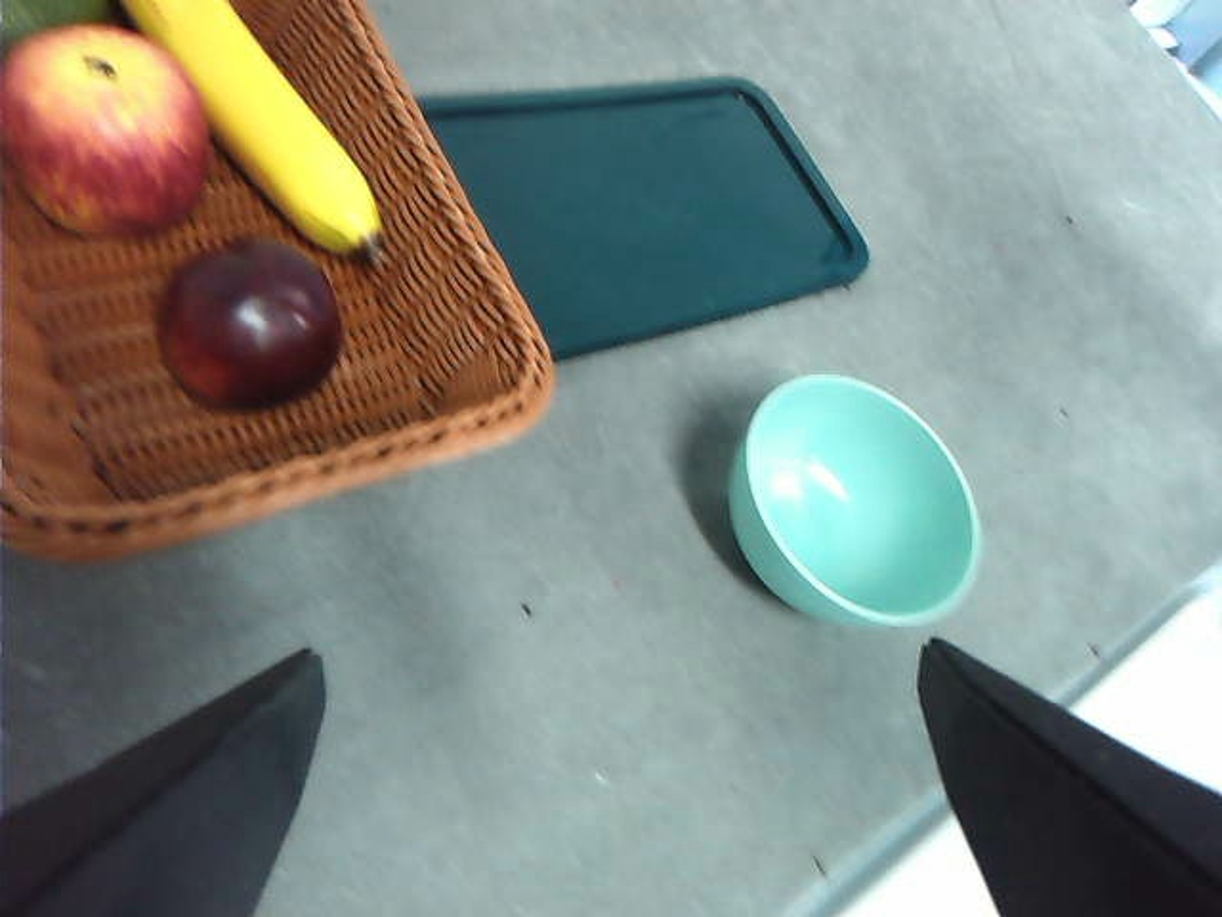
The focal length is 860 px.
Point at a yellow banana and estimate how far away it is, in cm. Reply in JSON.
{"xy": [260, 119], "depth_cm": 35.9}
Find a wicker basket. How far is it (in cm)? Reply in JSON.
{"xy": [421, 362], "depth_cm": 37.9}
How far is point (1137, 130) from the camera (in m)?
0.79
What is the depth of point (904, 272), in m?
0.56
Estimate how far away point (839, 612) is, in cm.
36.0
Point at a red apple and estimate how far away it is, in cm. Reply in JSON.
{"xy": [104, 127], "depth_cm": 30.4}
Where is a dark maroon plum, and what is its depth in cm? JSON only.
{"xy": [252, 323], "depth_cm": 29.8}
